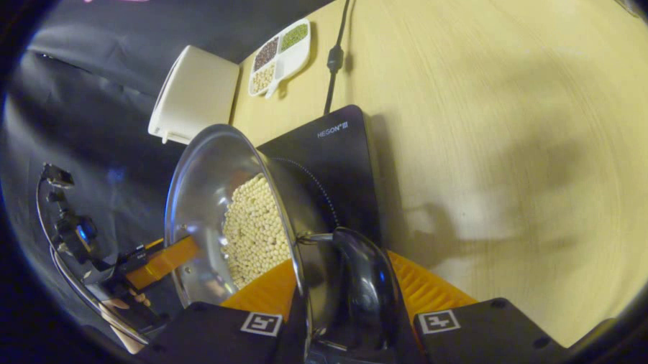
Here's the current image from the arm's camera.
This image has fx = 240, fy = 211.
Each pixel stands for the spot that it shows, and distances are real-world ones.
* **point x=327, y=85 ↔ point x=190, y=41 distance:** 43.6cm.
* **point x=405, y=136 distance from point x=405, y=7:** 19.2cm.
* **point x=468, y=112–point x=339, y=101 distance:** 13.5cm.
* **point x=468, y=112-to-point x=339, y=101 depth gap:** 8.5cm.
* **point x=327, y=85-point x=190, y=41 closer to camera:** Point x=327, y=85.
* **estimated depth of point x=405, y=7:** 18.5cm.
